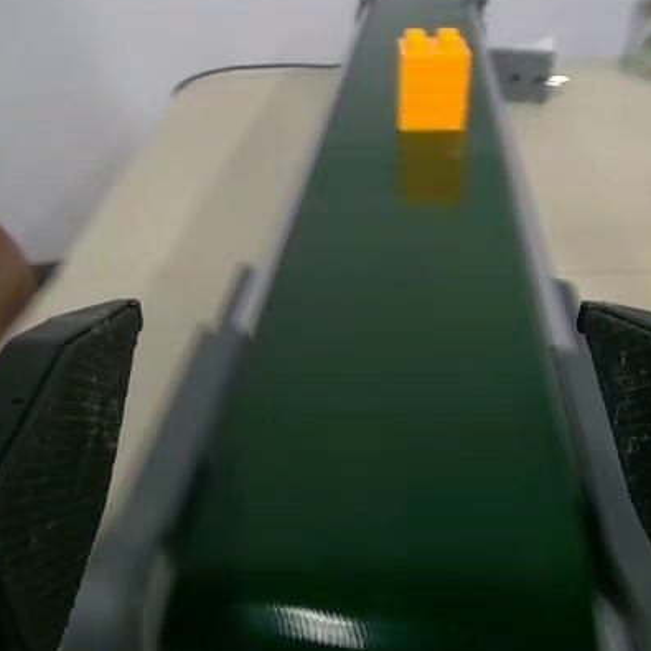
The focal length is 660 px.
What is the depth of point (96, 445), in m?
0.08
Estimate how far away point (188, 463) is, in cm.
12.6
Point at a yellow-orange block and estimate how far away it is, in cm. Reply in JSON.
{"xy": [435, 63], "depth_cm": 27.3}
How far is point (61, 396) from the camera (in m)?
0.07
